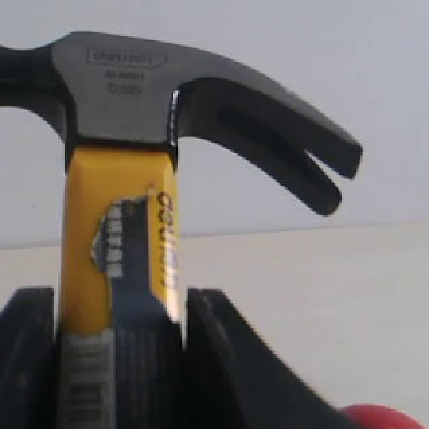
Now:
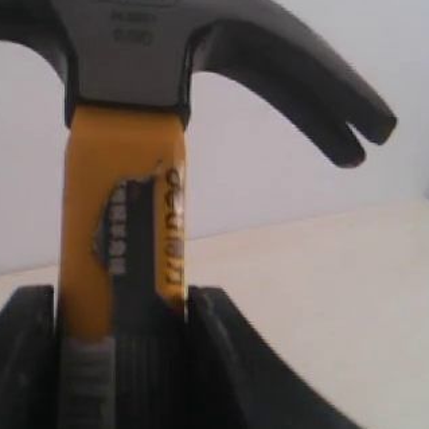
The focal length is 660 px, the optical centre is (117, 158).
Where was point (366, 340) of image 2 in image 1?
out of view
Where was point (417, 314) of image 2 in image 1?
out of view
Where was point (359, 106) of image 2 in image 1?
moved
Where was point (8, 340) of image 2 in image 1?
on the gripper
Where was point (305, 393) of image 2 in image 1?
on the gripper
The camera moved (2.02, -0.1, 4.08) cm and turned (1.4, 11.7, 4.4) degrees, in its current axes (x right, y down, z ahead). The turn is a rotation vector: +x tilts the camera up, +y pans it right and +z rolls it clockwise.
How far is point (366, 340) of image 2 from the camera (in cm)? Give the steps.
In image 1: out of view, so can't triangulate
Depth: about 65.2 cm
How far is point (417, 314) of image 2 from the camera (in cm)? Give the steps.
In image 1: out of view, so can't triangulate
Depth: about 71.6 cm
